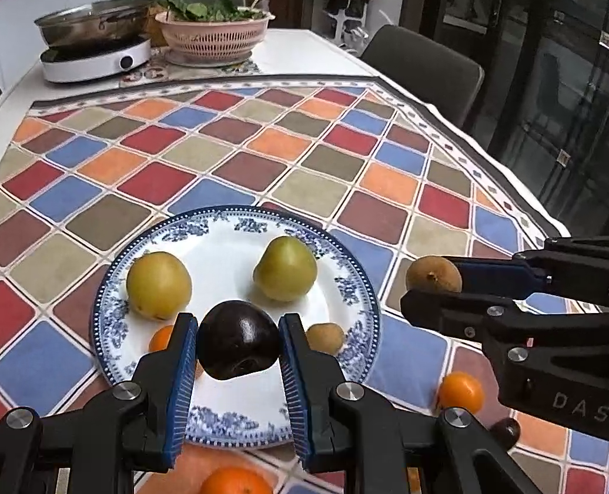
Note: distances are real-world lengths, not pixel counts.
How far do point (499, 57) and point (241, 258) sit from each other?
5.263 ft

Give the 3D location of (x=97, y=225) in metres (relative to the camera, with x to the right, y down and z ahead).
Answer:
(-0.201, -0.020, 0.312)

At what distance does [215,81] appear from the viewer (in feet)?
1.986

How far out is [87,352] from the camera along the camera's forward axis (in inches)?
8.72

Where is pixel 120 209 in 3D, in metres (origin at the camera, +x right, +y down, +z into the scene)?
(-0.185, -0.038, 0.332)

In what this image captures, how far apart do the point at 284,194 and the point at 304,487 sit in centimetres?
28.6

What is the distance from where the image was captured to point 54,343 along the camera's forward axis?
0.218 meters

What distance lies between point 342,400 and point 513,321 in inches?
2.86

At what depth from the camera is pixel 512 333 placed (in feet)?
0.349

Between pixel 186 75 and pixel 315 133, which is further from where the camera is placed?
pixel 186 75

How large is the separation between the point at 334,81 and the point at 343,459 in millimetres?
723

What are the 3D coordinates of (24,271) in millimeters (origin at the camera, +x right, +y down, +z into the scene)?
(-250, 26, 254)

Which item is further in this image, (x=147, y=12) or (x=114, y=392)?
(x=147, y=12)

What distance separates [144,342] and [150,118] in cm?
37.6

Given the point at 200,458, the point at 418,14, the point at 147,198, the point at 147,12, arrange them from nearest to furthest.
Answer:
the point at 200,458, the point at 147,198, the point at 147,12, the point at 418,14

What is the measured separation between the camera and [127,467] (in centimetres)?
5.8

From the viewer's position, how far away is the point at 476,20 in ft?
7.071

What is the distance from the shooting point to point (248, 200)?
0.371m

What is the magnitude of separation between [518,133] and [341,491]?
5.084 ft

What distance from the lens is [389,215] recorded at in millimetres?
389

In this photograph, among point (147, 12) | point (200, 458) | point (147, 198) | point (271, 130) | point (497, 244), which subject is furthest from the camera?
point (147, 12)

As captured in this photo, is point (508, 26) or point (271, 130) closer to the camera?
point (271, 130)

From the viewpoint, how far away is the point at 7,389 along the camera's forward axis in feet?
0.593
